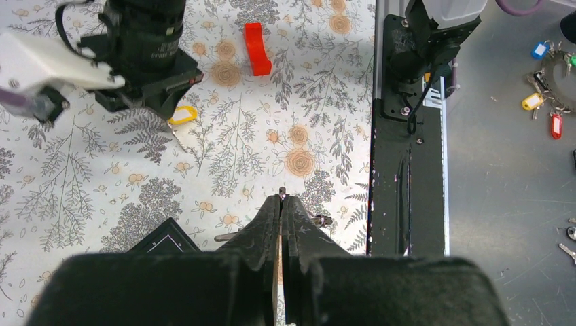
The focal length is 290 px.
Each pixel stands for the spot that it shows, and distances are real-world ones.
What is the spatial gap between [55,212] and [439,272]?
437 mm

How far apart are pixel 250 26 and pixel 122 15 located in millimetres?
244

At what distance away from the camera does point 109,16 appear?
22.8 centimetres

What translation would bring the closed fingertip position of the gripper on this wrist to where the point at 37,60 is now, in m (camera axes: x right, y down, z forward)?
(-0.170, -0.091, 0.048)

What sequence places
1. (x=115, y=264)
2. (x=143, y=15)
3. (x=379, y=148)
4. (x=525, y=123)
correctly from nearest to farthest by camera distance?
1. (x=115, y=264)
2. (x=143, y=15)
3. (x=379, y=148)
4. (x=525, y=123)

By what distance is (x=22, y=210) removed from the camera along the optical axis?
0.341m

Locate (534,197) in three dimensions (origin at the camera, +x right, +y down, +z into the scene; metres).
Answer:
(0.415, 0.053, 0.488)

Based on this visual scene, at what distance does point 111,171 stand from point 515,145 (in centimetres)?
64.0

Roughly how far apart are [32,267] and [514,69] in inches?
32.07

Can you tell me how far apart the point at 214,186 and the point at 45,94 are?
0.216 meters

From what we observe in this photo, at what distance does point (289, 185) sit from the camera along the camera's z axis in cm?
41.3

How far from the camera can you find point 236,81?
1.428ft

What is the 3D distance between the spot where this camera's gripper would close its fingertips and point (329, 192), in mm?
280

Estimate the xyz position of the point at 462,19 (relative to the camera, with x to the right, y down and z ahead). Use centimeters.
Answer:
(20.3, -17.2, 33.9)

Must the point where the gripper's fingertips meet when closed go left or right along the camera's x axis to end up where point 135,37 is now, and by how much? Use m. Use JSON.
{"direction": "left", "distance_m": 0.121}

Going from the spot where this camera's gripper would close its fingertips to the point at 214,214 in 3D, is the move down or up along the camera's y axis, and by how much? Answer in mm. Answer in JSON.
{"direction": "down", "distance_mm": 45}

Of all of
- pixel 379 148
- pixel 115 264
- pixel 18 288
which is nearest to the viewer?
pixel 115 264

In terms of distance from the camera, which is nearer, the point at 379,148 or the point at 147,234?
the point at 147,234

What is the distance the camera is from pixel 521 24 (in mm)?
585

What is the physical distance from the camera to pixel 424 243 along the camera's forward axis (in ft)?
1.404

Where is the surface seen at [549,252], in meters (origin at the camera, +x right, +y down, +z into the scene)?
(0.421, 0.141, 0.467)

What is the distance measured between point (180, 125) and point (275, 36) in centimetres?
21.0

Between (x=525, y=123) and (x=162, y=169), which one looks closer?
(x=162, y=169)

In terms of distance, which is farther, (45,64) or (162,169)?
(162,169)

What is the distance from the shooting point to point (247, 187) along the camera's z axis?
40.1 centimetres

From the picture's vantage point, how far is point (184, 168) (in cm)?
39.0

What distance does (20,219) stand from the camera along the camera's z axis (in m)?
0.339
